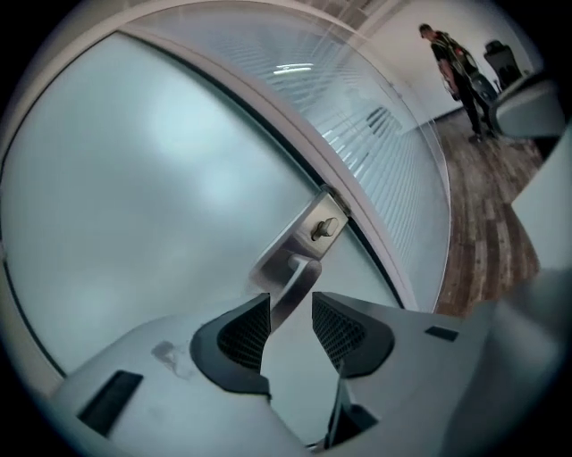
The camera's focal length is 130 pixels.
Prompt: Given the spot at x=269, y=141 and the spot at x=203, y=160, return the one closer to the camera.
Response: It looks like the spot at x=203, y=160 is nearer.

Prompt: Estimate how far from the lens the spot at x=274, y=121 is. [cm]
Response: 18.2 centimeters.

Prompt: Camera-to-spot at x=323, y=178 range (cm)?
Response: That's 21.6 centimeters.

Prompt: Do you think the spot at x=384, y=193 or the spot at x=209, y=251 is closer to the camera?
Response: The spot at x=209, y=251, it seems.

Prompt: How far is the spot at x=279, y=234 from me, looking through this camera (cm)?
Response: Roughly 20.4 centimeters from the viewpoint.

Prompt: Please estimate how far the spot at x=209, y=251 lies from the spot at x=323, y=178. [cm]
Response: Approximately 20.7 centimeters.

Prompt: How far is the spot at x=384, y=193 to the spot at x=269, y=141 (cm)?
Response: roughly 30.1 centimeters

